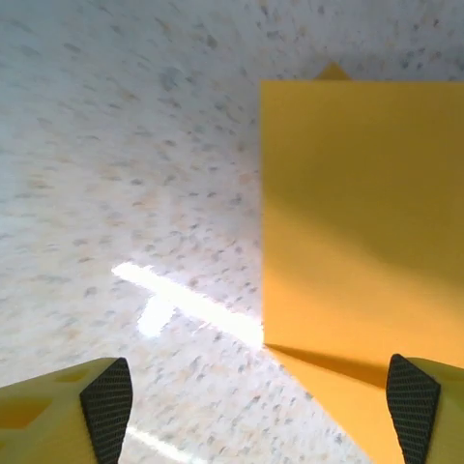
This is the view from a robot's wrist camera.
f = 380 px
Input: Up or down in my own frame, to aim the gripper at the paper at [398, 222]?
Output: up
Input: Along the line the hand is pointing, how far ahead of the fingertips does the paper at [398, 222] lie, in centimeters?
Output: 4.6 centimeters
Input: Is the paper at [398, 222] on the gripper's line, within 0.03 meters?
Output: nope
